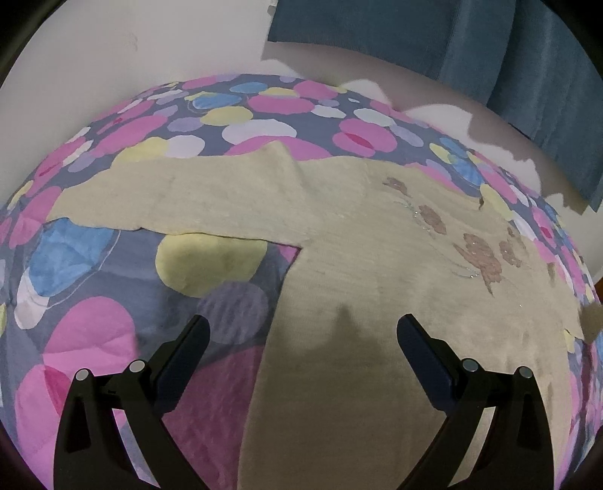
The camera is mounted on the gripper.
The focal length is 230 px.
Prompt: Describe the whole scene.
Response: A beige long-sleeved top with brownish decorations near the neckline is spread out on a grey-blue cover with pink, yellow, blue and white spots. Behind it are a pale wall and hanging blue fabric. Two black gripper fingers reach in from the bottom of the view.

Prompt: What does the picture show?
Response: It shows a beige top laid out on a spotted, multicolored cover, with two black gripper fingers in the foreground.

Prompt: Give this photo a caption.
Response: A beige long-sleeved top lies spread out on a colorful dotted cover.

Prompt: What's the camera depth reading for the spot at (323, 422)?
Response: Around 4.2 inches

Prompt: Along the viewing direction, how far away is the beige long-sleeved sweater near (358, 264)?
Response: Around 7.5 inches

